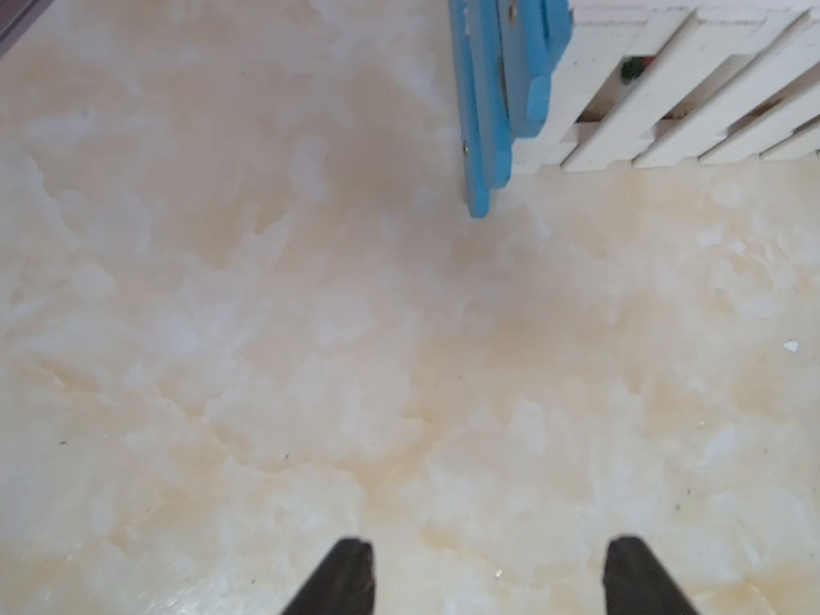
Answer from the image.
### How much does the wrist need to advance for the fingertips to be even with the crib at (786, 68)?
102 mm.

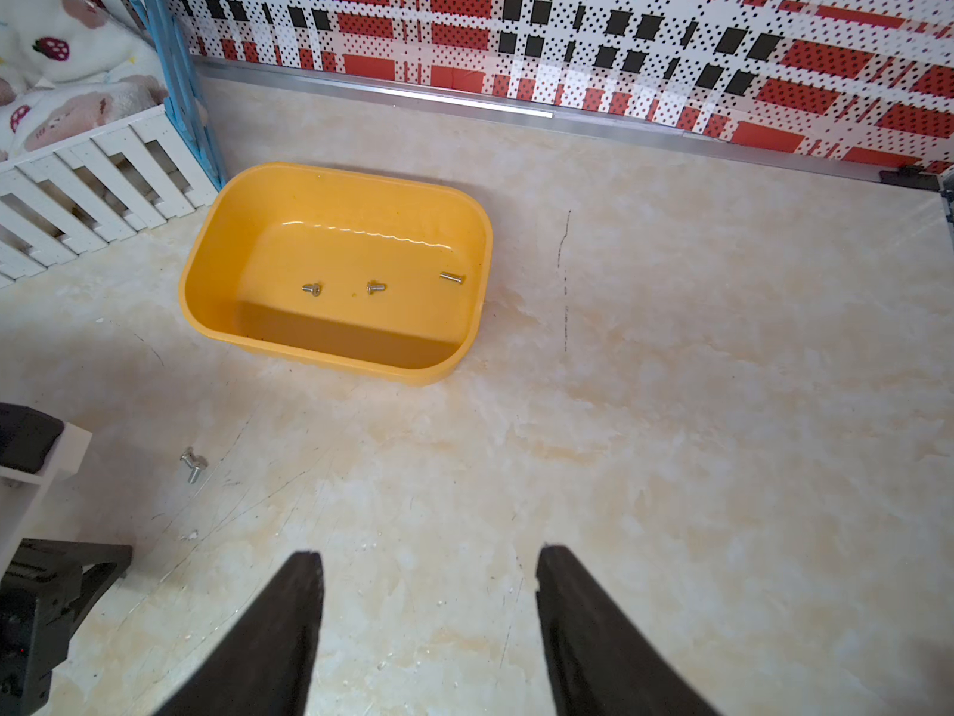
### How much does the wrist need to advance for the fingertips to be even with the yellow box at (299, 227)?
361 mm.

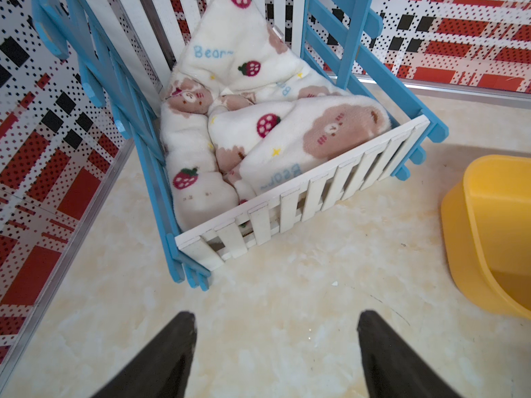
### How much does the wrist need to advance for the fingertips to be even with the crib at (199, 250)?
103 mm.

